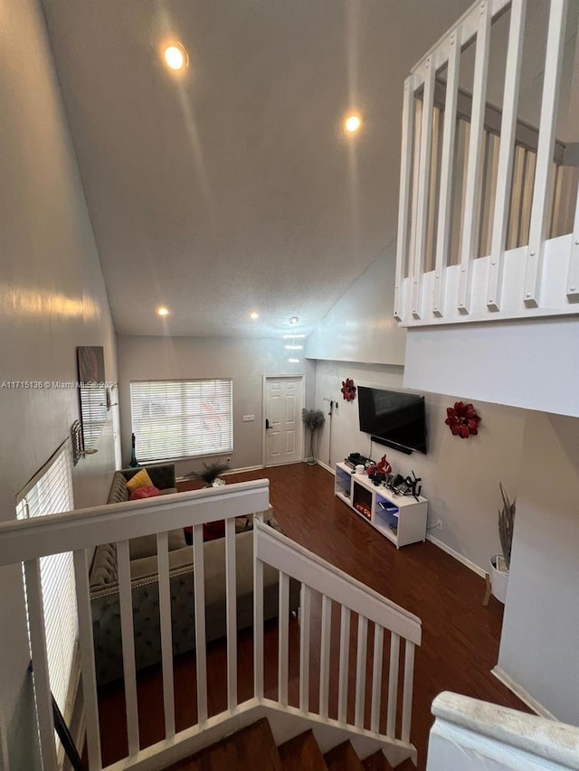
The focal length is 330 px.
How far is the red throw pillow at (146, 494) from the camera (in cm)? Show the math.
Edge pixels: (129, 497), (159, 491)
Actual size: about 36.7 cm
Size in pixels = sqrt((159 - 129)^2 + (497 - 491)^2) = 31 px
Depth = focal length * actual size / size in pixels = 330 * 36.7 / 31 = 390.7 cm
